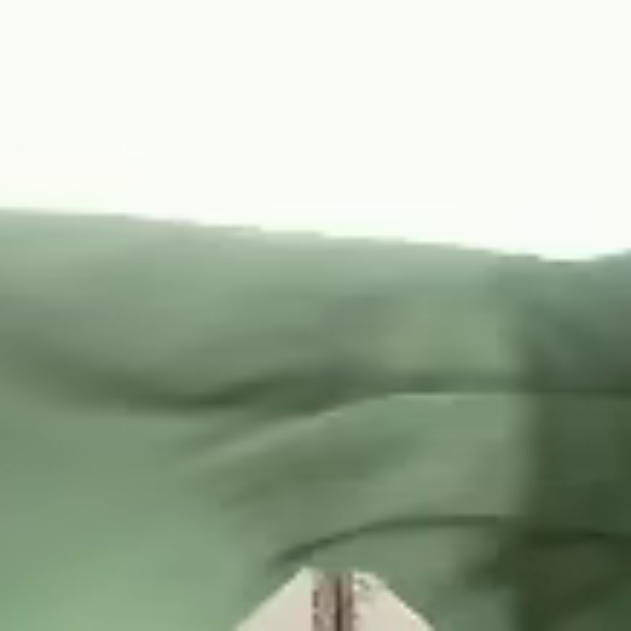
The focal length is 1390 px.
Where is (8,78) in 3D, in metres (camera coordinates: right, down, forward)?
(-0.071, -0.055, 0.328)

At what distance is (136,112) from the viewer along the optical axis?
353 mm

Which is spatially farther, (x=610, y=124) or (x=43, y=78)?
(x=610, y=124)

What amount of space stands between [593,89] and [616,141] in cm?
2.3

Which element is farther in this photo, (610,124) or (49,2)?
(610,124)

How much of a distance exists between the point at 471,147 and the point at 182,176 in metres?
0.11

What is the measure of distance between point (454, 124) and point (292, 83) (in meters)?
0.07

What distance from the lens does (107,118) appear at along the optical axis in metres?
0.35

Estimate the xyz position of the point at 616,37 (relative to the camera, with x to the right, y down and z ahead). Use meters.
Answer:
(0.104, -0.096, 0.483)

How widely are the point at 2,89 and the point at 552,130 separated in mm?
204

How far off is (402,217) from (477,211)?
0.04 metres

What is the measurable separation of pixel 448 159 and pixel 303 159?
60 mm

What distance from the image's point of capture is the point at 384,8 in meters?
0.41

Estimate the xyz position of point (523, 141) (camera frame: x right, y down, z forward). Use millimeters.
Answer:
(68, -57, 457)

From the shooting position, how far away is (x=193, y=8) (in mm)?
362

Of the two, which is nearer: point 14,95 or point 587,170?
point 14,95

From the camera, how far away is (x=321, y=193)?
39.8cm

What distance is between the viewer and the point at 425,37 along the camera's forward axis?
1.379 feet

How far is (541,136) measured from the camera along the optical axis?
0.46 meters

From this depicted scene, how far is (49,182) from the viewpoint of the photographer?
1.113 feet

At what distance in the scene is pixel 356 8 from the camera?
39.9 centimetres
